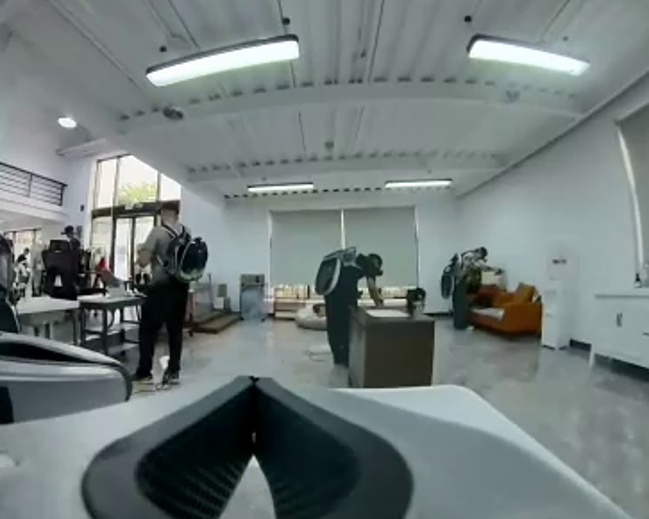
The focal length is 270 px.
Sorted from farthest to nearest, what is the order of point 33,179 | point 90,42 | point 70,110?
1. point 33,179
2. point 70,110
3. point 90,42

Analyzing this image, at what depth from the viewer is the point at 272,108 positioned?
2.429 meters

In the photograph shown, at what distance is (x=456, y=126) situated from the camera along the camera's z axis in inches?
130.58

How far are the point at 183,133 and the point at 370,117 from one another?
240.4 cm

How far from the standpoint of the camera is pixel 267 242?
540.3 centimetres

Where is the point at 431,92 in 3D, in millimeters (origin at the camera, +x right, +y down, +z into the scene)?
(1128, -1608, 2416)

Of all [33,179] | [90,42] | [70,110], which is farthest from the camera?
[33,179]

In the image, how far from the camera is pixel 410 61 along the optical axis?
2144 mm

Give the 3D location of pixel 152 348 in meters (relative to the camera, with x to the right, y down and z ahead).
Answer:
(-1.581, 0.875, 2.140)

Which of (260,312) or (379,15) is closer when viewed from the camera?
(379,15)

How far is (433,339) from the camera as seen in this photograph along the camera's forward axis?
5.764 ft

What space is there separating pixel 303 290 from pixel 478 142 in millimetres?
4068

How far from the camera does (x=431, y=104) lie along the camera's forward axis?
2834 millimetres

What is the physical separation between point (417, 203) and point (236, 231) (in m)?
3.848

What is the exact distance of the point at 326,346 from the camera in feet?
12.421

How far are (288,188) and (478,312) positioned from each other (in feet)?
12.870

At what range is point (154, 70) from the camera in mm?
1470

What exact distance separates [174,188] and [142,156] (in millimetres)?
2071

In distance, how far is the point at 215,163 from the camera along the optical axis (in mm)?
4066

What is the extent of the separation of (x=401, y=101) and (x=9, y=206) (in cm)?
828.8

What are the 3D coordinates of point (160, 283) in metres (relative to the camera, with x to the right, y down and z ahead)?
(-1.436, 0.230, 2.074)

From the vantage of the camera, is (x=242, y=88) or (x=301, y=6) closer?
(x=301, y=6)

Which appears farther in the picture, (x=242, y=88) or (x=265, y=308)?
(x=265, y=308)
